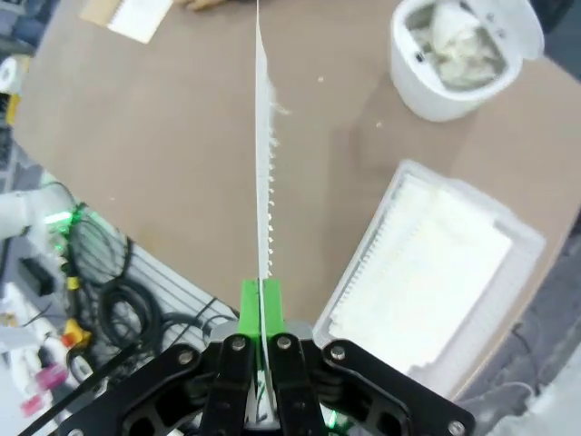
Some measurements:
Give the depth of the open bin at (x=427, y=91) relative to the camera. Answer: 30.0 cm
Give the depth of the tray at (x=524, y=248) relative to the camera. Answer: 35.7 cm
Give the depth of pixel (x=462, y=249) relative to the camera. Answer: 41.5 cm
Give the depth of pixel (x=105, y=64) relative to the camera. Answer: 52.8 cm
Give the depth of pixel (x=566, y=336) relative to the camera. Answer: 111.1 cm
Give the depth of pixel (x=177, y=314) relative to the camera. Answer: 72.0 cm
